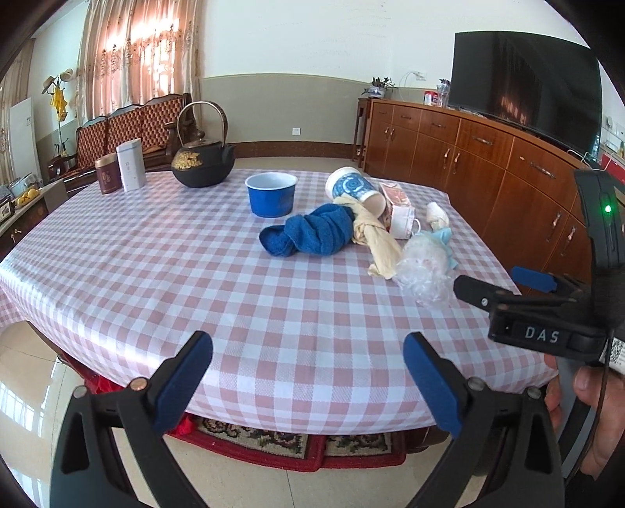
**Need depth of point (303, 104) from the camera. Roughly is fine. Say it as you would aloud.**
seven feet

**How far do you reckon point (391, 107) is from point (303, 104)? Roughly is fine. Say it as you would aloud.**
three feet

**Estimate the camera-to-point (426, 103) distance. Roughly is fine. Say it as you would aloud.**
five feet

